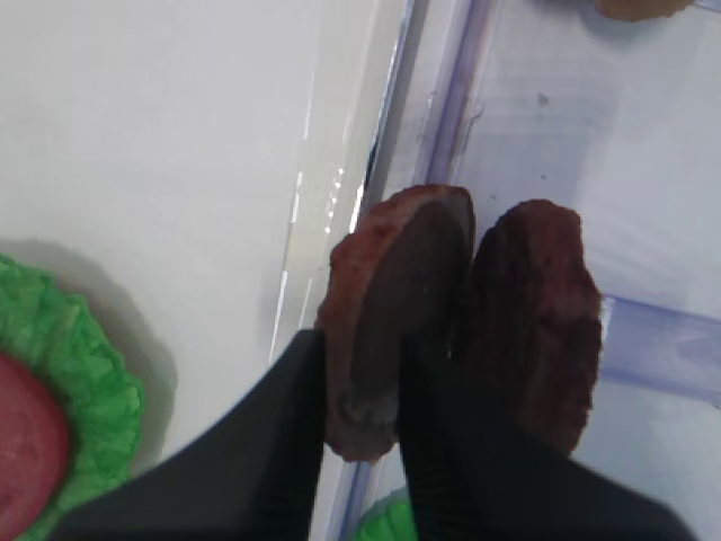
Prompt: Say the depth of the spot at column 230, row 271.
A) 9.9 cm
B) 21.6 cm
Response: B)

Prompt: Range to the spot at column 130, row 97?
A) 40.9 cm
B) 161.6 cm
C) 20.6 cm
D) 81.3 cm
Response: C)

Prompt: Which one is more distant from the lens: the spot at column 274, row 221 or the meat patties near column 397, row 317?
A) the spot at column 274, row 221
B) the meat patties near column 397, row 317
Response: A)

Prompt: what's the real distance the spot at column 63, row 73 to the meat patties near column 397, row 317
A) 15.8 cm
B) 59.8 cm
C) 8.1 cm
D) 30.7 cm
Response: A)

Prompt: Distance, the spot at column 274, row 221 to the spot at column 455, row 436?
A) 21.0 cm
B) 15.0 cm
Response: B)

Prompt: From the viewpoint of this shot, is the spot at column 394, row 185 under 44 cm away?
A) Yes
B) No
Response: A)

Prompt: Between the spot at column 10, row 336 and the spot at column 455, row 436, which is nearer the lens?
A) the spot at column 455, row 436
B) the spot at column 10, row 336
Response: A)

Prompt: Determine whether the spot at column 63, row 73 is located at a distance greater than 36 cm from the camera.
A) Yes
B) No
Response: B)

